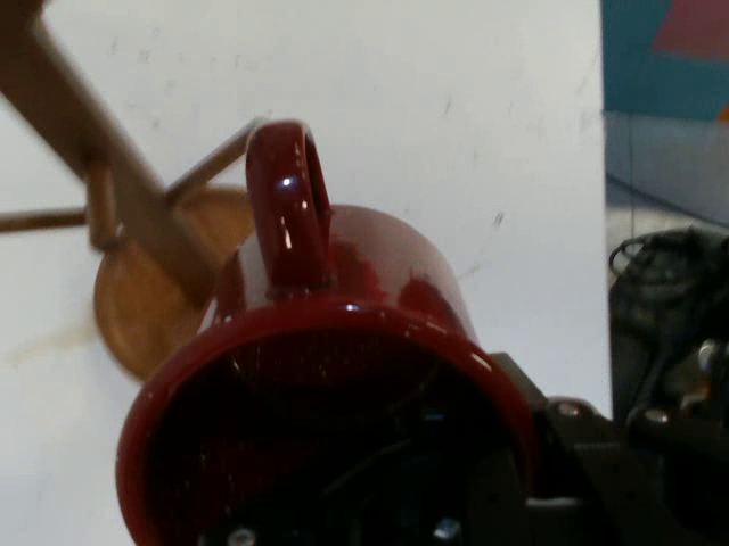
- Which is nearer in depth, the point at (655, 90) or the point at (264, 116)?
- The point at (264, 116)
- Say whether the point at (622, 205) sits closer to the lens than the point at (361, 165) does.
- No
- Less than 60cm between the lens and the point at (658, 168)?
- No
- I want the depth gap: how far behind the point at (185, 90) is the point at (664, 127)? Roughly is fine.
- 61cm
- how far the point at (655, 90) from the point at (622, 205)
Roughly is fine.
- 18cm
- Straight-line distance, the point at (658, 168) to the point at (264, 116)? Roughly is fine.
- 81cm
